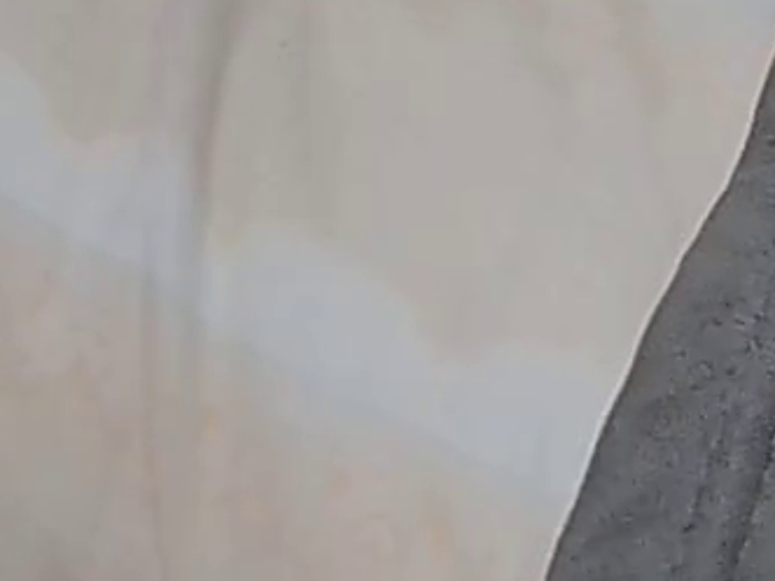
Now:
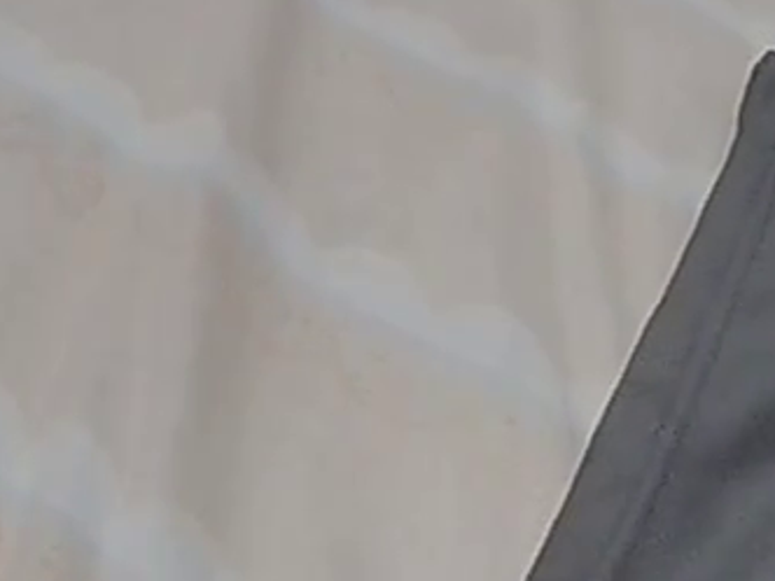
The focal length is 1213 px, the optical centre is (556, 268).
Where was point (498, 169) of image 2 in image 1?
out of view
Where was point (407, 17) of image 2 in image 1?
out of view
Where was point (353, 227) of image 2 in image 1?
out of view
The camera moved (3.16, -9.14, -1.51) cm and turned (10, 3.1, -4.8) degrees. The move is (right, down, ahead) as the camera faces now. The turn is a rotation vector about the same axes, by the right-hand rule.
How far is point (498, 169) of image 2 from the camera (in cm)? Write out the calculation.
Match in image 1: out of view, so can't triangulate
Depth by eye ≈ 28.3 cm
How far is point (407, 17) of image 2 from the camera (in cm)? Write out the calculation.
Match in image 1: out of view, so can't triangulate
Depth by eye ≈ 31.2 cm
